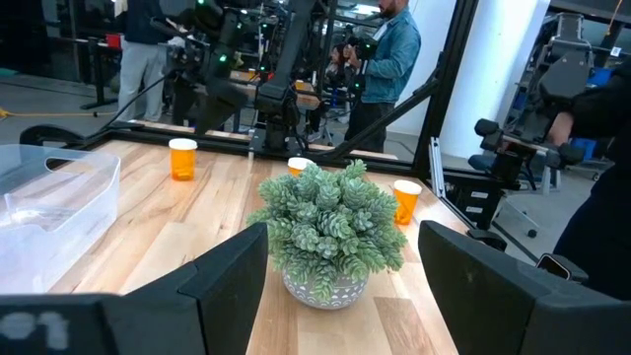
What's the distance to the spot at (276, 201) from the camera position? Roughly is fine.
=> ~12 inches
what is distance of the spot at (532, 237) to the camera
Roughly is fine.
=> ~87 inches
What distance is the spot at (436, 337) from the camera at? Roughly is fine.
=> ~12 inches
